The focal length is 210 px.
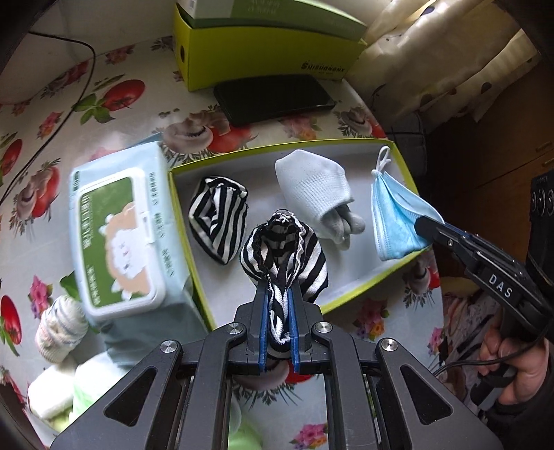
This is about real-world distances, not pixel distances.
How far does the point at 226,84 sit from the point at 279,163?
0.153 meters

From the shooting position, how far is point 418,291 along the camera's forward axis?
0.822ft

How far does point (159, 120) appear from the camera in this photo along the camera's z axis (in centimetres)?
19.7

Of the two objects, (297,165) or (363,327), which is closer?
(297,165)

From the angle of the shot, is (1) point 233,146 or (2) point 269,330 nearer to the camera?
(2) point 269,330

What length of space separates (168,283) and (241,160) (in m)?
0.126

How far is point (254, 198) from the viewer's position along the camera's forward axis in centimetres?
20.5

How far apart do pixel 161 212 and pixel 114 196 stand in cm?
3.7

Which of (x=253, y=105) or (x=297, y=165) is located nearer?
(x=297, y=165)

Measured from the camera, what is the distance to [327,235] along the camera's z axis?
7.02 inches

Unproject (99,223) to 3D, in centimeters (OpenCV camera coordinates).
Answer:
(-11.6, -0.6, 10.4)

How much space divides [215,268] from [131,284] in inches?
3.28

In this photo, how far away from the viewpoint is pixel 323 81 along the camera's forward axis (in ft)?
0.959

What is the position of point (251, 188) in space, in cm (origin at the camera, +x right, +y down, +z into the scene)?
(-2.4, -4.3, 20.7)

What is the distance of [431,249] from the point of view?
0.264 meters

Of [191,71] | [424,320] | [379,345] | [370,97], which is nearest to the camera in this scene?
[379,345]

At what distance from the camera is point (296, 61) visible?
0.761 ft

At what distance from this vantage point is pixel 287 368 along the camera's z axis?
0.181 meters

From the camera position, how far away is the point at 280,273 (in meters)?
0.114

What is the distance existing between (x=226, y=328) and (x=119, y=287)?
0.252 ft

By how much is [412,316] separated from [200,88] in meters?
0.426

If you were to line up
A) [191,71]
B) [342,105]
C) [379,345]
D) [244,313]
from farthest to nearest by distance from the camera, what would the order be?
[342,105] → [191,71] → [244,313] → [379,345]

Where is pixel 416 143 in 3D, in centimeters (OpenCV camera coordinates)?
(46.9, -29.5, 55.2)
